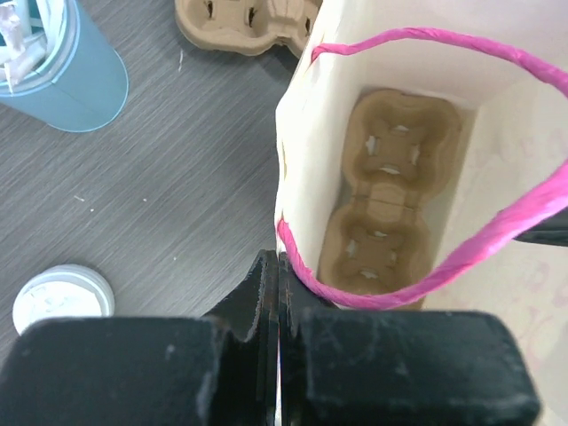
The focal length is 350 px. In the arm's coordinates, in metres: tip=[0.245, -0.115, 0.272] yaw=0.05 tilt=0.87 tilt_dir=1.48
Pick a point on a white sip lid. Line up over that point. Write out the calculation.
White sip lid: pixel (67, 290)
Where the gripper would land: (241, 226)
Gap right in the image ≈ -0.175 m
Gap up in the image ≈ -0.061 m
Image right, in the arm's axes = (cos(yaw), sin(yaw)) = (cos(0.05), sin(0.05)) = (0.999, 0.050)
Image up, in the arm's axes = (-sin(yaw), cos(yaw)) = (-0.050, 0.999)
Move = gap right * image right + gap up * image up = -0.175 * (0.999, 0.050) + (-0.061) * (-0.050, 0.999) = (-0.172, -0.070) m
New position = tip + move = (0.245, -0.115) + (-0.172, -0.070) = (0.073, -0.185) m
Length of the move = sqrt((-0.172)^2 + (-0.070)^2) = 0.186 m
Lined up before moving (within 0.02 m)? 0.186 >= 0.02, so no
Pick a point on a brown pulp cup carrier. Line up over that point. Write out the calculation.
Brown pulp cup carrier: pixel (245, 27)
Where the gripper would land: (241, 226)
Gap right in the image ≈ 0.002 m
Gap up in the image ≈ 0.220 m
Image right, in the arm's axes = (cos(yaw), sin(yaw)) = (cos(0.05), sin(0.05)) = (0.999, 0.050)
Image up, in the arm's axes = (-sin(yaw), cos(yaw)) = (-0.050, 0.999)
Move = gap right * image right + gap up * image up = 0.002 * (0.999, 0.050) + 0.220 * (-0.050, 0.999) = (-0.009, 0.220) m
New position = tip + move = (0.245, -0.115) + (-0.009, 0.220) = (0.236, 0.105) m
Length of the move = sqrt((-0.009)^2 + 0.220^2) = 0.220 m
Lined up before moving (within 0.02 m)? 0.220 >= 0.02, so no
